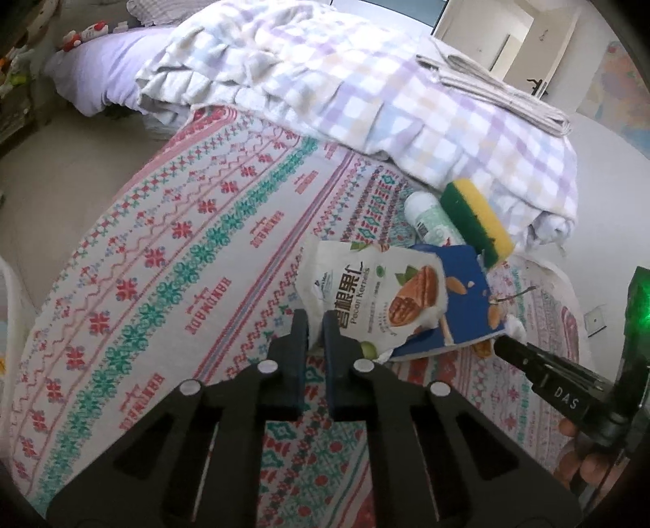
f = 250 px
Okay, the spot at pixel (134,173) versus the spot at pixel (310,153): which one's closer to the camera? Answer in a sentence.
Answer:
Between the spot at pixel (134,173) and the spot at pixel (310,153), the lens is nearest to the spot at pixel (310,153).
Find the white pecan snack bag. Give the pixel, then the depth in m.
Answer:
(365,288), 0.146 m
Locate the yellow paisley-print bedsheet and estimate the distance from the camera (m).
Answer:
I don't see any yellow paisley-print bedsheet in this image.
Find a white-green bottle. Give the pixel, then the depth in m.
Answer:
(430,219), 0.204 m
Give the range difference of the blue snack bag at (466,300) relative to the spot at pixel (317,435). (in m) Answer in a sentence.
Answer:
From the camera, the blue snack bag at (466,300) is more distant than the spot at pixel (317,435) by 0.037 m.
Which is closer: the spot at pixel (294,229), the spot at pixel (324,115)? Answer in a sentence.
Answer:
Between the spot at pixel (294,229) and the spot at pixel (324,115), the one more in the foreground is the spot at pixel (294,229).
